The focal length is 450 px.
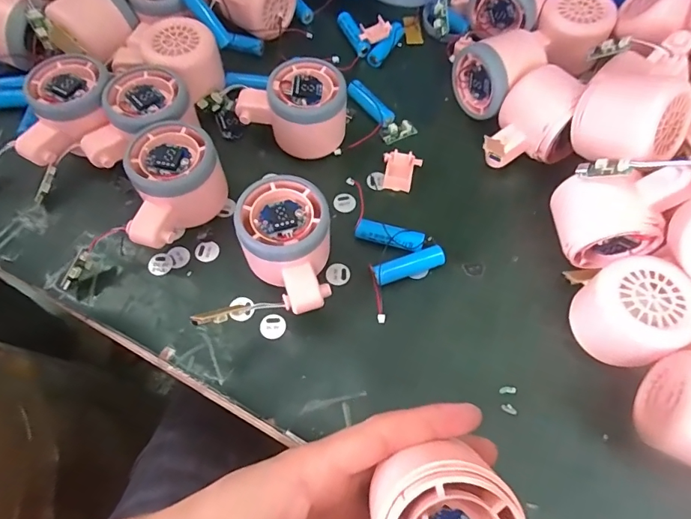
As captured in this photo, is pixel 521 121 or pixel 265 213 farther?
pixel 521 121

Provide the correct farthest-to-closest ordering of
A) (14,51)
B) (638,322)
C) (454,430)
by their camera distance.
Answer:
(14,51)
(638,322)
(454,430)

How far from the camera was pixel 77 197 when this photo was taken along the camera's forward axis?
336 mm

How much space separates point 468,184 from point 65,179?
312mm

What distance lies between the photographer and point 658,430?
9.86 inches

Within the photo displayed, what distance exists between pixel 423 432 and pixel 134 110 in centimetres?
28.8

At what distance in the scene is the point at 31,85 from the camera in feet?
1.040

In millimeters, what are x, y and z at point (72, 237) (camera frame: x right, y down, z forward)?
(-196, -16, 319)

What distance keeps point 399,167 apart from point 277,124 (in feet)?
0.329

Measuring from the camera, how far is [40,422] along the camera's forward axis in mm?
487

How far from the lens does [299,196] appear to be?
289mm

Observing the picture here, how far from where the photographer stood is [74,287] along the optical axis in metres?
0.300

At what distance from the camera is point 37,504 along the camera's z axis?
1.459ft

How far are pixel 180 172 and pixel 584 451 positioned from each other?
0.302m

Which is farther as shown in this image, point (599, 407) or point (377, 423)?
point (599, 407)

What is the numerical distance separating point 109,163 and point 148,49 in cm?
9.5

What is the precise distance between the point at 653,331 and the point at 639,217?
73 millimetres

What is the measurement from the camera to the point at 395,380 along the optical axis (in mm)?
277

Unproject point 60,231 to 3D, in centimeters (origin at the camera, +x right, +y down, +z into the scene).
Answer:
(-20.6, -2.0, 32.1)

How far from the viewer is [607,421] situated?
0.885 feet

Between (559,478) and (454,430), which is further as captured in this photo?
(559,478)

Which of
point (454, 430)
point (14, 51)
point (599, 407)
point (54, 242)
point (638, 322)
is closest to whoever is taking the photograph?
point (454, 430)

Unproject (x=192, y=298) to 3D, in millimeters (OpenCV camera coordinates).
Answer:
(-105, 26, 304)
